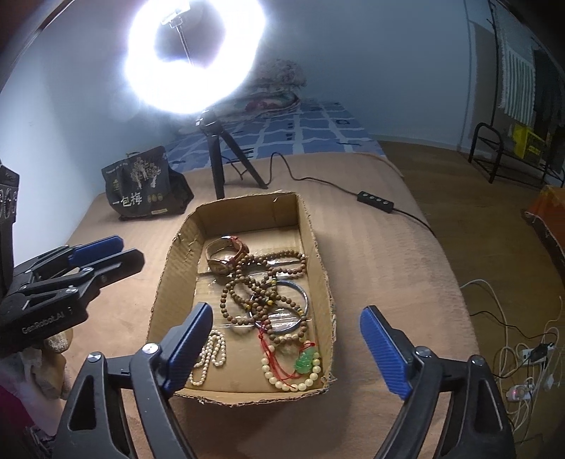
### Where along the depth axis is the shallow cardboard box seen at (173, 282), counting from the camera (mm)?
242 mm

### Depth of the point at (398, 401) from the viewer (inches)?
6.1 in

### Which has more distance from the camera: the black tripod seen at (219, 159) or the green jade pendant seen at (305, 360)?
The black tripod

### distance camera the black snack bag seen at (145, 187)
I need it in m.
0.404 m

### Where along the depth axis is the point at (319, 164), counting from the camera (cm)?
50.8 cm

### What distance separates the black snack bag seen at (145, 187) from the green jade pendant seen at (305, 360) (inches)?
18.3 in

